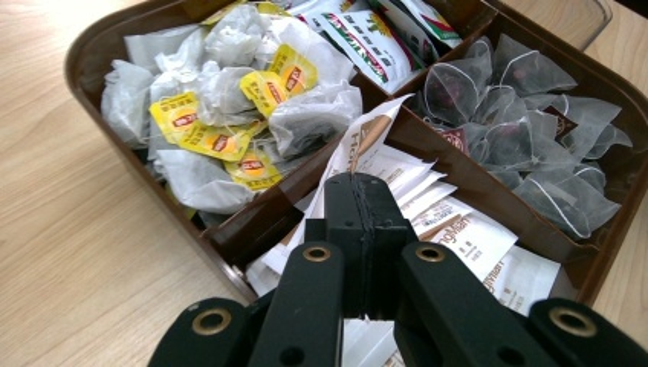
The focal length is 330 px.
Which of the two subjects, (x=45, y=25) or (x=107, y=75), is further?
(x=45, y=25)

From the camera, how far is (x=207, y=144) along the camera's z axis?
169 mm

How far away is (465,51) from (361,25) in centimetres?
7.6

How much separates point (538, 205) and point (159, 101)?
211 millimetres

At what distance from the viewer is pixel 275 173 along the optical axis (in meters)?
0.180

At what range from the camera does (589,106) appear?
20.0cm

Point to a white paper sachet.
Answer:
(378, 141)

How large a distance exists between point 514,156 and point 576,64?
0.088 metres

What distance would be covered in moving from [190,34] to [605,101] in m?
0.265

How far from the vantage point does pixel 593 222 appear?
162 mm

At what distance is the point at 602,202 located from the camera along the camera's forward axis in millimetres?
164

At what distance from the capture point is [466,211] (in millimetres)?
175

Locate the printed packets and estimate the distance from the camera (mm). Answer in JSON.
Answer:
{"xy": [375, 38], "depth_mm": 215}

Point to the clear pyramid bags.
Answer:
(528, 144)

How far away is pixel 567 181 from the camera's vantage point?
0.586 feet

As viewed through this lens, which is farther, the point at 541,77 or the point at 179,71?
the point at 541,77

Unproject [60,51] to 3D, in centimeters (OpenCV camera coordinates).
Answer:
(-18.6, -9.3, 23.2)

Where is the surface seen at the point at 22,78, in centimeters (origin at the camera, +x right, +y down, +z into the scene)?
(-19.9, -6.9, 21.7)

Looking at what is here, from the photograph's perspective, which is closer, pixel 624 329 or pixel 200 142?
pixel 200 142

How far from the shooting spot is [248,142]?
7.02 inches
